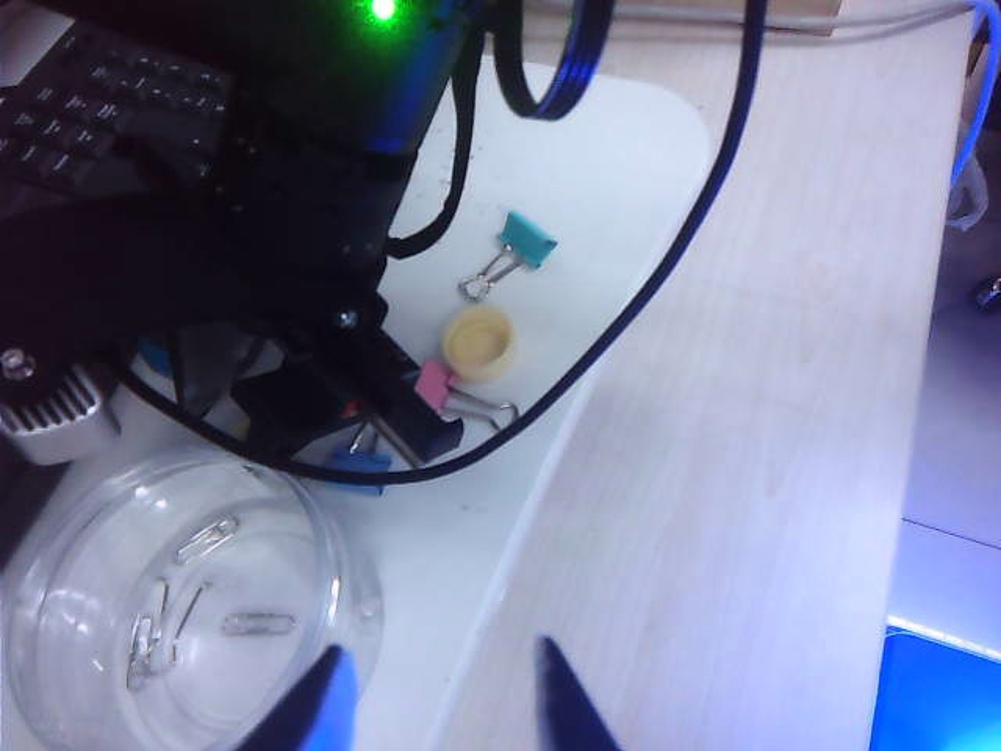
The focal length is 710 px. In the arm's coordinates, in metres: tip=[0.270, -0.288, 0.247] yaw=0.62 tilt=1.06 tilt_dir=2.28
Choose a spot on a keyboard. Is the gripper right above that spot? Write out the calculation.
Keyboard: at (105, 94)
Where the gripper would land: below the picture
Error right in the picture: about -0.237 m
Error up in the picture: about 0.312 m
Picture right, in the arm's axes = (cos(yaw), sin(yaw)) = (cos(0.62), sin(0.62)) = (0.814, 0.581)
Picture up, in the arm's axes = (-sin(yaw), cos(yaw)) = (-0.581, 0.814)
Move = error right * picture right + error up * picture up = -0.237 * (0.814, 0.581) + 0.312 * (-0.581, 0.814) = (-0.374, 0.116) m
New position = tip + move = (0.270, -0.288) + (-0.374, 0.116) = (-0.104, -0.172) m
Length of the move = sqrt((-0.374)^2 + 0.116^2) = 0.392 m
Lined up (within 0.02 m)? 0.392 >= 0.02, so no
